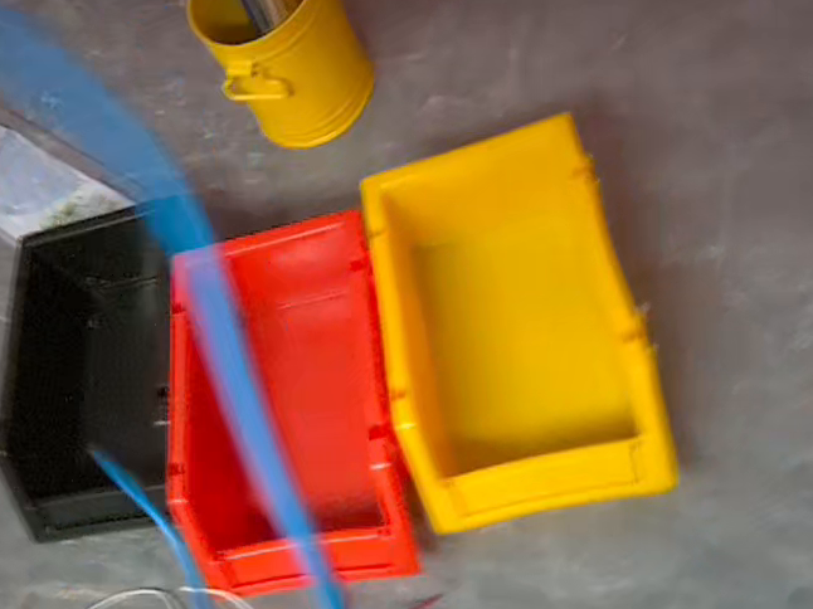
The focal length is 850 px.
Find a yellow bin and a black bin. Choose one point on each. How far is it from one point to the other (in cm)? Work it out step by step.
Yellow bin: at (301, 74), depth ≈ 55.4 cm
Black bin: at (83, 389), depth ≈ 59.0 cm
Gap in the image plane ≈ 24.9 cm
Depth gap = 59.0 − 55.4 = 3.6 cm
Straight-line distance = √(gap in the image plane² + depth gap²) = √(24.9² + 3.6²) = 25.2 cm
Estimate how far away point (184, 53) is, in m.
0.710
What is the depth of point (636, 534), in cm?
43.1
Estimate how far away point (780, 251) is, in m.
0.462
